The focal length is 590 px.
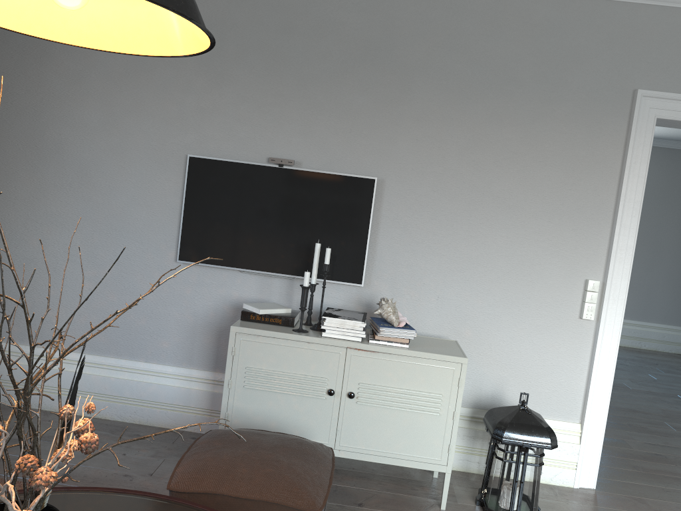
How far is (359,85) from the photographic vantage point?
324 centimetres

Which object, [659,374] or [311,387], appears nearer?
[311,387]

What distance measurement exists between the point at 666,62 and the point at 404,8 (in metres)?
1.42

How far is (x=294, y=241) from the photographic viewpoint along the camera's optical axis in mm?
3286

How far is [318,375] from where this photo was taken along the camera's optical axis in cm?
284

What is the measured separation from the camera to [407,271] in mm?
3299

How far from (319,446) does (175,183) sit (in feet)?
5.68

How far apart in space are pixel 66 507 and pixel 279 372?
1312mm

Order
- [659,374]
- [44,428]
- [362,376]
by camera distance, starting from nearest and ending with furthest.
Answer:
[362,376], [44,428], [659,374]

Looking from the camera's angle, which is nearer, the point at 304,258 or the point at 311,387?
the point at 311,387

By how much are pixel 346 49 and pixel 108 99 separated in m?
1.37

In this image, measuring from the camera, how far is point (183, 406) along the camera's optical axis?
340 cm

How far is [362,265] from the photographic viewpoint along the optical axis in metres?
3.27

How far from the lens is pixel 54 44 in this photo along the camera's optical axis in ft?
10.9

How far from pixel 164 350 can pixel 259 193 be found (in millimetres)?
1071

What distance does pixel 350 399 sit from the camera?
9.32ft

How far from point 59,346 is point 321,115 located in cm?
203

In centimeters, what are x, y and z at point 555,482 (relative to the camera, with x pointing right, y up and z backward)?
(120, -129, -329)

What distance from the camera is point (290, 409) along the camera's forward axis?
2864mm

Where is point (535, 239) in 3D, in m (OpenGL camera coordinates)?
(1.07, 0.06, -3.24)

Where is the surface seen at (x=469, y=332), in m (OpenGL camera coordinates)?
(0.72, -0.45, -3.30)

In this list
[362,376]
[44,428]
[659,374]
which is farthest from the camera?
[659,374]
